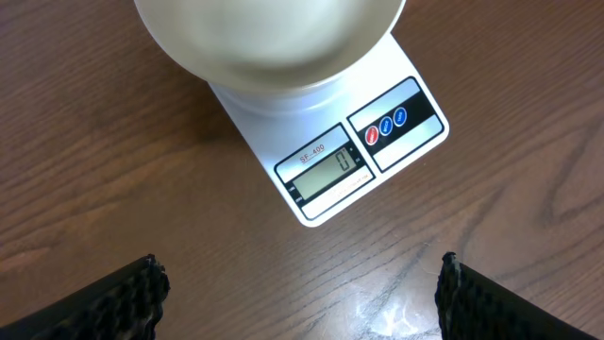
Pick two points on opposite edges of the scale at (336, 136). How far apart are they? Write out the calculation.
True size ≈ 15.1 cm
Opposite edges: (258, 159), (409, 59)
Size in pixels = √((409 - 258)² + (159 - 59)²) = 181 px
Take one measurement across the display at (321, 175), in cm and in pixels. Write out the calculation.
True size ≈ 5.1 cm
Opposite edges: (298, 191), (350, 156)
Size in pixels = √((350 - 298)² + (191 - 156)²) = 63 px
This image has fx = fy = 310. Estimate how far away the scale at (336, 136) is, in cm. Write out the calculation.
Distance = focal length × true size / size in pixels = 310 × 15.1 / 181 = 25.9 cm
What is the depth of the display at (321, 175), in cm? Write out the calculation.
Distance = focal length × true size / size in pixels = 310 × 5.1 / 63 = 25.1 cm
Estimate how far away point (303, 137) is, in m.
0.251
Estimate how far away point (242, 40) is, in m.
0.233
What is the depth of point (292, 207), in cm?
25.2
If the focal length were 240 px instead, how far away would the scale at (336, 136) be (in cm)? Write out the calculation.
Distance = focal length × true size / size in pixels = 240 × 15.1 / 181 = 20.0 cm
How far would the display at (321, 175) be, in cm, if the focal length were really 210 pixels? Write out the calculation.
Distance = focal length × true size / size in pixels = 210 × 5.1 / 63 = 17.0 cm
